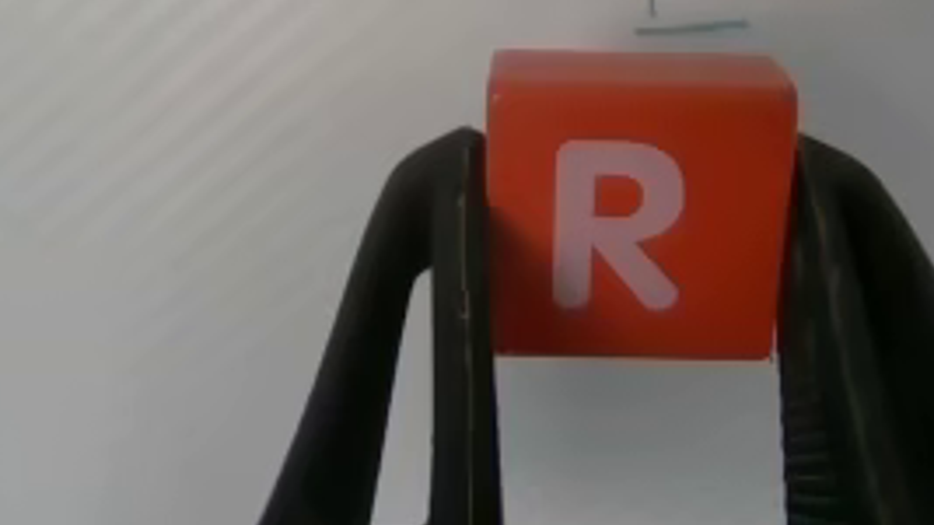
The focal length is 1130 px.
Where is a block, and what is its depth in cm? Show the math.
Location: (634, 138)
Edge pixels: (489, 202), (786, 208)
Size in pixels = √((786 − 489)² + (208 − 202)²) = 297 px
True size ≈ 2.9 cm
Distance = focal length × true size ÷ size in pixels = 1130 × 2.9 ÷ 297 = 11.0 cm
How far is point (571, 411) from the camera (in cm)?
18.6
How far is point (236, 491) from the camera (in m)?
0.19
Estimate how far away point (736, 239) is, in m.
0.11
